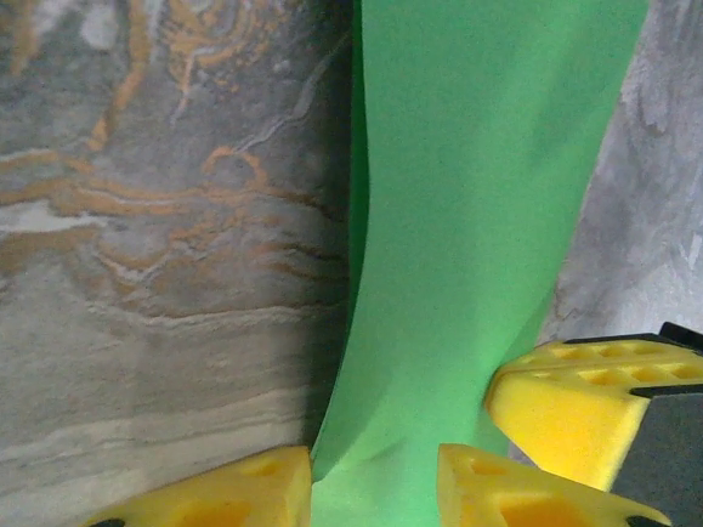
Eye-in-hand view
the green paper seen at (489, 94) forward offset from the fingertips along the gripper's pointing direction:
3.3 centimeters
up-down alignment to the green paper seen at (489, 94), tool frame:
Up 6.7 centimeters
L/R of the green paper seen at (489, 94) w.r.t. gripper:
Right
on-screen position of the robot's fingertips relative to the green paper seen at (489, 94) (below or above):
Below
